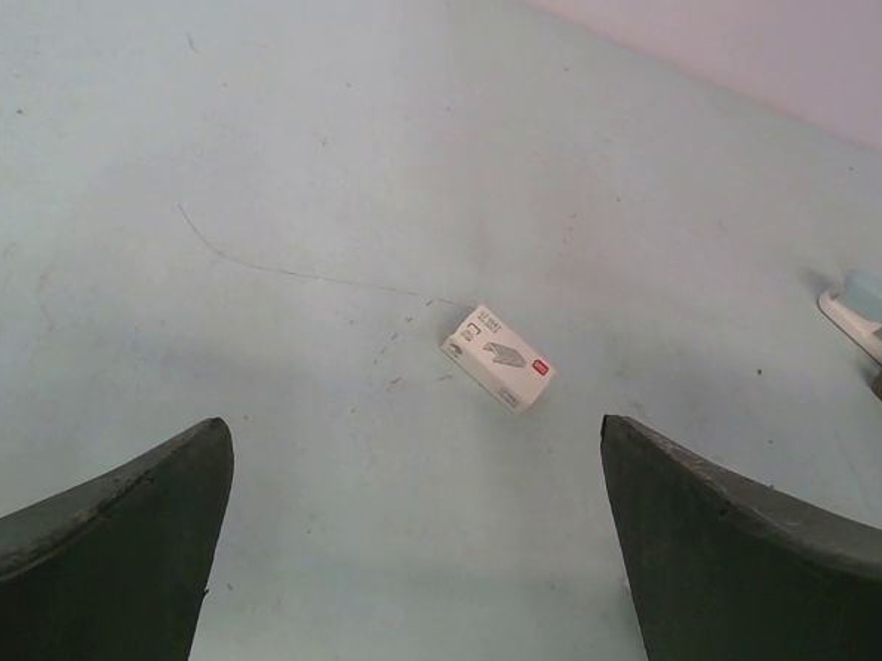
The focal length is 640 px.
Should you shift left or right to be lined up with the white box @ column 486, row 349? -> right
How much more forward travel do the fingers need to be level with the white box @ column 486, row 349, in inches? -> 5.2
